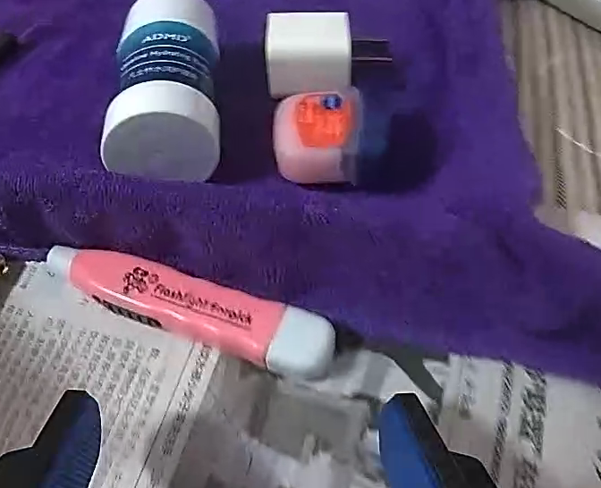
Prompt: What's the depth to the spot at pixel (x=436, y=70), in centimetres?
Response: 20.4 cm

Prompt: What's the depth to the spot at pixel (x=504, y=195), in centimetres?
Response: 12.2 cm

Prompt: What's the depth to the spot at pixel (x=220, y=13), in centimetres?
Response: 23.8 cm

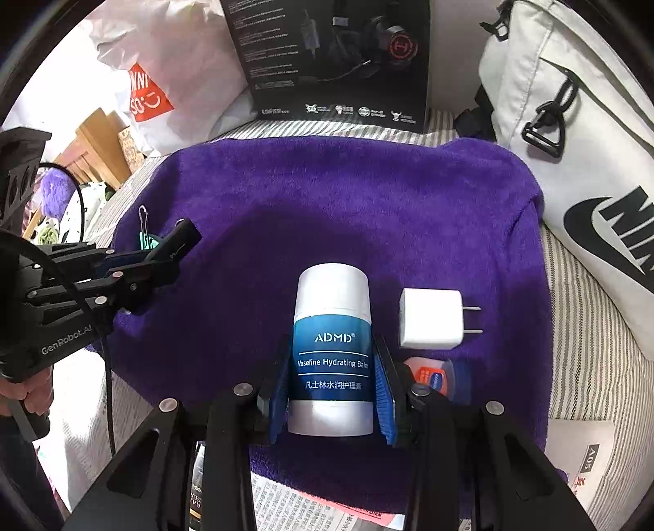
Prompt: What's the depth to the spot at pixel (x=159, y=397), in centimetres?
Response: 12.4 cm

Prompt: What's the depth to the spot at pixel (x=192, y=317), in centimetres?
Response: 15.1 cm

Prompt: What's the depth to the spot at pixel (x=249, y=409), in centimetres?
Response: 6.8 cm

